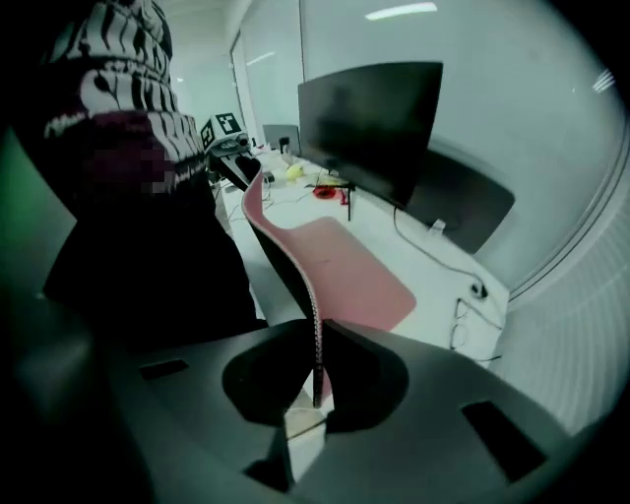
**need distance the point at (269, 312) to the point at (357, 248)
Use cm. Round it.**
Estimated: 30 centimetres.

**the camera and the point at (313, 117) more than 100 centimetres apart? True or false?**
false

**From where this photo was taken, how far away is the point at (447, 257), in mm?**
I'd estimate 382 millimetres.

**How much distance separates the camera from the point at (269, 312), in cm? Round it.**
The camera is 33 centimetres from the point at (269, 312).

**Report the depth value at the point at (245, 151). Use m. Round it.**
0.29 metres from the camera.

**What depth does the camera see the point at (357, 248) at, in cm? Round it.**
Its depth is about 43 centimetres.

